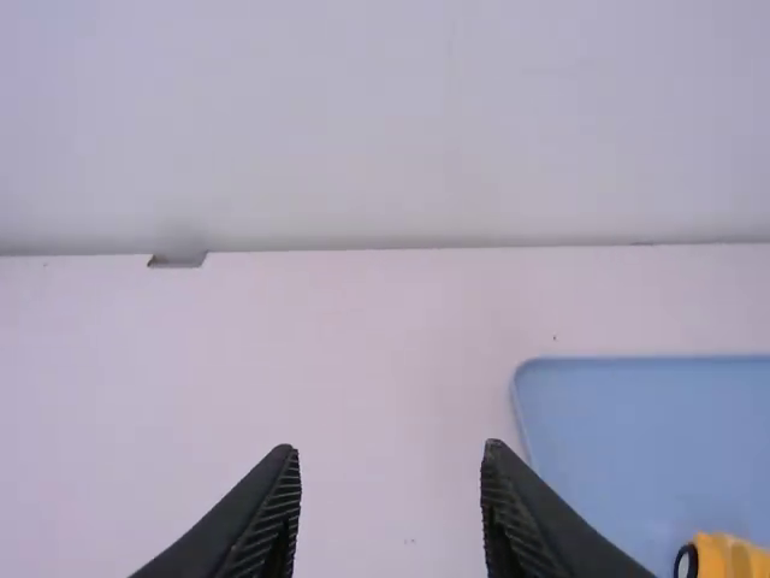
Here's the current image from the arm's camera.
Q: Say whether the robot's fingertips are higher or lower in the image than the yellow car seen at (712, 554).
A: higher
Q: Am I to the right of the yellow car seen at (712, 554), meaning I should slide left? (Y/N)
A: N
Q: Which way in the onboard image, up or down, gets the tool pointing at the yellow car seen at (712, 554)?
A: down
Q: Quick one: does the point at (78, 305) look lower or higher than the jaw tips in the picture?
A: higher
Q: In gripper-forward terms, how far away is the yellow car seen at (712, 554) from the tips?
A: 10.3 cm
